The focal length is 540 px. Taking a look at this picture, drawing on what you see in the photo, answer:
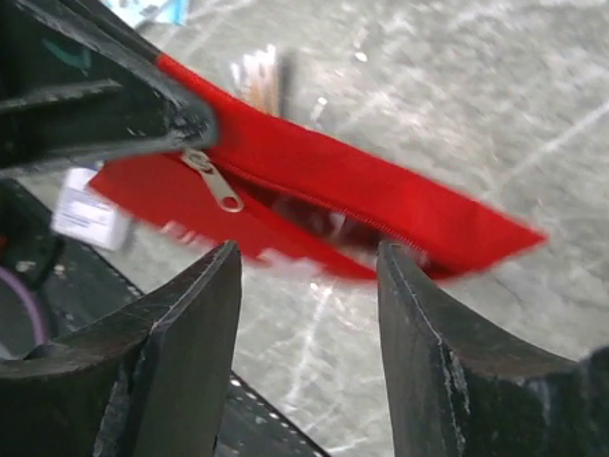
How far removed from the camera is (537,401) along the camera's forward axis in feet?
0.141

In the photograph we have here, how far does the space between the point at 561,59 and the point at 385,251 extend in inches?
10.90

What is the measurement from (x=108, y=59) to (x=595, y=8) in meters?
0.311

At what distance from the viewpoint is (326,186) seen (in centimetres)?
19.6

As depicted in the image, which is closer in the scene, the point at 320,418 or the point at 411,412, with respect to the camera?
the point at 411,412

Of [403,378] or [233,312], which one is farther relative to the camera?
[233,312]

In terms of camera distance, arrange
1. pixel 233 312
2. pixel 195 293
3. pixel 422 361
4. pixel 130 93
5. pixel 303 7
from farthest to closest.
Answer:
pixel 303 7, pixel 130 93, pixel 233 312, pixel 195 293, pixel 422 361

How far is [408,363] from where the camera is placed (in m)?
0.090

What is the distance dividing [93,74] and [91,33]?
14 mm

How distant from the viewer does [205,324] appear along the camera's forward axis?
108mm

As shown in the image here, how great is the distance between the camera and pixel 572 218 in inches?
12.99

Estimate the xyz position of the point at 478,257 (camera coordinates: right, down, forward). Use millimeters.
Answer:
(69, 11, 211)

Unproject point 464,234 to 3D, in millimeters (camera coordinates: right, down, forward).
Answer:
(63, 2, 211)

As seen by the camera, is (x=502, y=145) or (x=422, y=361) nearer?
(x=422, y=361)

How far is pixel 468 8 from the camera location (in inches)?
14.42

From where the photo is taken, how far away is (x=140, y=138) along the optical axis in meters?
0.189

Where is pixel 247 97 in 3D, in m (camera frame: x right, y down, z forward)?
(-0.044, -0.101, 0.412)

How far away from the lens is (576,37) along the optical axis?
336 millimetres

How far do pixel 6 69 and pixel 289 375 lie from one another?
0.284m

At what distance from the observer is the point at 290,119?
1.369 ft

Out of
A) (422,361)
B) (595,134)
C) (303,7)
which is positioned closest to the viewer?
(422,361)

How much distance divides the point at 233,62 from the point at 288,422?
286 millimetres

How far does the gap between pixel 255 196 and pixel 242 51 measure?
0.275 metres
